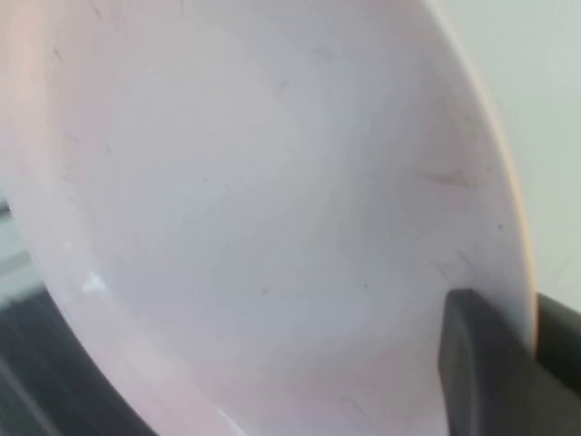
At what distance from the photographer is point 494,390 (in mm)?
76

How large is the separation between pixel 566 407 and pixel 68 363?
44.9 cm

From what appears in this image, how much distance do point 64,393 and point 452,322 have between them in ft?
1.31

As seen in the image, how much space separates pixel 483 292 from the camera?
0.359 ft

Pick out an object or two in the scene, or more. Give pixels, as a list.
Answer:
- plate (264, 201)

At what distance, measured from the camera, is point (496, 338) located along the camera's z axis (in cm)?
9.1

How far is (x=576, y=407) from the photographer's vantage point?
2.78 inches

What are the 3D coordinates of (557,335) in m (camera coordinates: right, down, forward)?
(0.046, 0.019, 0.093)

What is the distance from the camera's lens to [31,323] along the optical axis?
0.48 metres

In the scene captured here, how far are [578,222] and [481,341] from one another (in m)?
0.20

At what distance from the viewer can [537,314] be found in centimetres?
9.8

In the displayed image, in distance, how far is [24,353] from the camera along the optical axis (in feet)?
1.49

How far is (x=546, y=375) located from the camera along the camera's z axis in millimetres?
79

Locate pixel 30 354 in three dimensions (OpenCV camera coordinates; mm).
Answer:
(-208, 108, 456)
